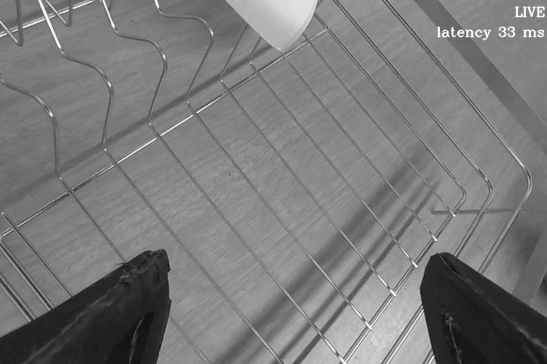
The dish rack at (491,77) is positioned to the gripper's right.
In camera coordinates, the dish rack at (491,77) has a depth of 0.256 metres.
